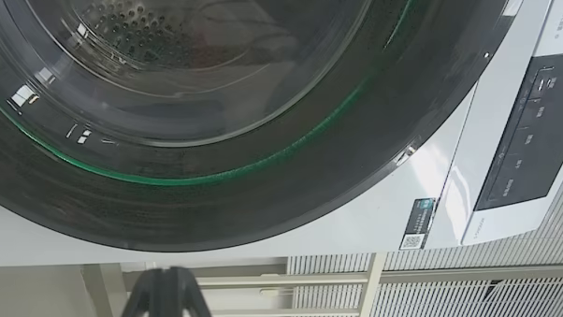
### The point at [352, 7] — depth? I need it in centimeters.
41.0 centimeters.

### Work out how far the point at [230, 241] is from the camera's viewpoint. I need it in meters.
0.428 meters.

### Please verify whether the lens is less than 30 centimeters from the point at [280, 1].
No.

